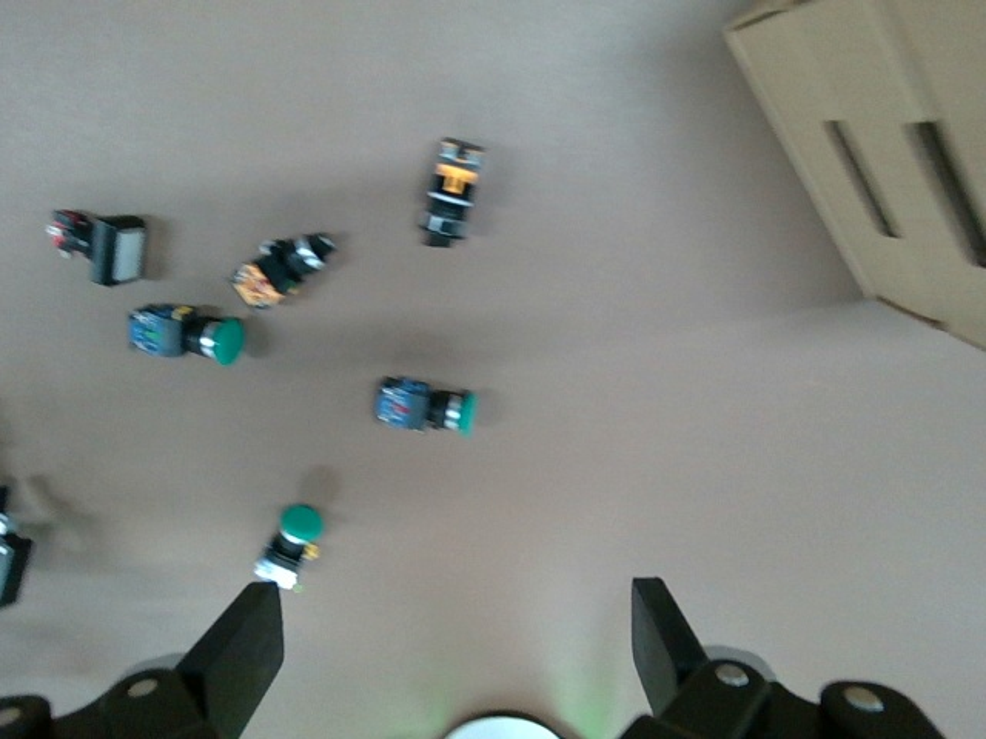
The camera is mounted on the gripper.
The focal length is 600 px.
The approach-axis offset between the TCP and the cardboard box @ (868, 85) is 0.156 meters.
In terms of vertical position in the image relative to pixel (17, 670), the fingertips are further up.
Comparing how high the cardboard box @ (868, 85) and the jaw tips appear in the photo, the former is higher.
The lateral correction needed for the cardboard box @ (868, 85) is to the right.
